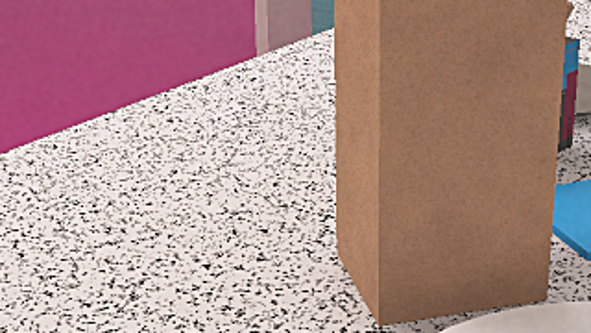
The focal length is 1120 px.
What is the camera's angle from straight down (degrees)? 67
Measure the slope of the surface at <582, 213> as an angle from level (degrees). 0
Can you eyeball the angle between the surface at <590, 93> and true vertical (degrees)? 88
